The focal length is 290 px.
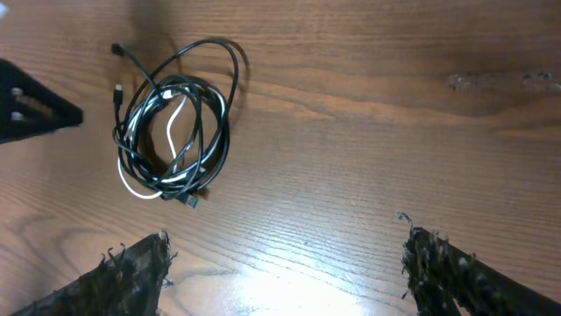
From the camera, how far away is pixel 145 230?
0.361 m

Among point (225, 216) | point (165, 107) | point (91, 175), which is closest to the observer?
point (225, 216)

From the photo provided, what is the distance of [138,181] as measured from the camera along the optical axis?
1.119 ft

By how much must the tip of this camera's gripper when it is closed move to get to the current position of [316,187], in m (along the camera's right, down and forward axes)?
(0.039, -0.004, 0.196)

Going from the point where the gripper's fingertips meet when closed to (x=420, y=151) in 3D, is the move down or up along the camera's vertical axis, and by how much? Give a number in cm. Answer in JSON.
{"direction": "up", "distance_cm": 4.0}

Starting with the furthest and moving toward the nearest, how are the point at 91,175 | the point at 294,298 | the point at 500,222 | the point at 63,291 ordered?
the point at 91,175
the point at 294,298
the point at 500,222
the point at 63,291

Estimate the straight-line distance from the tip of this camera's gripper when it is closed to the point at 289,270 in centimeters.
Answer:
21.7

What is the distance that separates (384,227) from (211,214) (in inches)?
7.39

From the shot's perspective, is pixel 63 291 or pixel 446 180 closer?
pixel 63 291

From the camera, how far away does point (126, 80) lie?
1.264ft

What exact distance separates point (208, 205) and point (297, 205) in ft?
0.354

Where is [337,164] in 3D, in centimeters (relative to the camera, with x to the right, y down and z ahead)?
(5.9, 0.8, 28.5)

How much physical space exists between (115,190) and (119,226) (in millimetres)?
48

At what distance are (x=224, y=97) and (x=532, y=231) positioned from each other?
315 millimetres

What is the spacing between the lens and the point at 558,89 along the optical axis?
0.753 ft

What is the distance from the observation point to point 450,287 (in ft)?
0.236

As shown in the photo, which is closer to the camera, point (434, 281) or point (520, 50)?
point (434, 281)

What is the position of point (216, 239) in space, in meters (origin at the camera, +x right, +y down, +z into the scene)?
(-0.071, 0.094, 0.326)

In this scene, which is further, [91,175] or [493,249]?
[91,175]

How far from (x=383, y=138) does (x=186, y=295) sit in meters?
0.284

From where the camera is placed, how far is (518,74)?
239 millimetres

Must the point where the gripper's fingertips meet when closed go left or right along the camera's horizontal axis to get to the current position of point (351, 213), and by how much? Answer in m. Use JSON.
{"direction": "right", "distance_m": 0.072}

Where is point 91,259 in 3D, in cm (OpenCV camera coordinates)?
(-25.7, 14.1, 38.8)

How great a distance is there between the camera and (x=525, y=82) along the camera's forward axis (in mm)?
237

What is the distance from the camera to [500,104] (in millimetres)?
242

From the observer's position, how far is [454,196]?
25.0cm

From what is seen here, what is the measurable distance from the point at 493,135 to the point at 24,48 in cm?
66.2
